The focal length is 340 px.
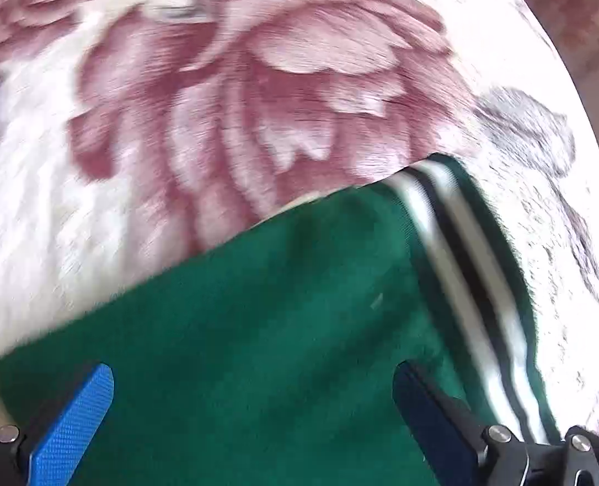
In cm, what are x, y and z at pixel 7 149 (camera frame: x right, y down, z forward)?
(-27.9, -10.0, 23.3)

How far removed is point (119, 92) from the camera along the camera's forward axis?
0.264 metres

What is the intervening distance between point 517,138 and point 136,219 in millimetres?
387

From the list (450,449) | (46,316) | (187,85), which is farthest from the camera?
(187,85)

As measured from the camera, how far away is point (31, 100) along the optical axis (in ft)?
0.809

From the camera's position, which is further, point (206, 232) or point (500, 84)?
point (500, 84)

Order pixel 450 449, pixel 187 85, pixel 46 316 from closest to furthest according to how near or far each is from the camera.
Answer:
pixel 450 449 → pixel 46 316 → pixel 187 85

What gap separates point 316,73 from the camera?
300mm

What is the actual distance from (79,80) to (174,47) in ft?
0.333

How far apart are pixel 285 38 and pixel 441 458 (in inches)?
14.03

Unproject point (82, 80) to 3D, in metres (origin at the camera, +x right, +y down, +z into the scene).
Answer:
(-0.208, -0.168, 0.259)

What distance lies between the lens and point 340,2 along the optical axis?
31.9 cm

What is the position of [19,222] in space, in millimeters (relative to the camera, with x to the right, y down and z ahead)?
(-242, -22, 223)

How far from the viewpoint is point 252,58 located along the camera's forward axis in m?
0.293

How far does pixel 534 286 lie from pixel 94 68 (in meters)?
0.472

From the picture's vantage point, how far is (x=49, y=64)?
257 mm

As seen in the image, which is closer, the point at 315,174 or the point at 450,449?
the point at 450,449

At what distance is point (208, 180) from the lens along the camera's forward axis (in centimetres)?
25.9

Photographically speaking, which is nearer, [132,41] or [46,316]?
[46,316]

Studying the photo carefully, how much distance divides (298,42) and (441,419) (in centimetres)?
34.1

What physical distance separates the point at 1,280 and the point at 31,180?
0.311 feet

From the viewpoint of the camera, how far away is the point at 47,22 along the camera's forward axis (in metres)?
0.269

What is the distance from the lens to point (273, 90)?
28.8cm
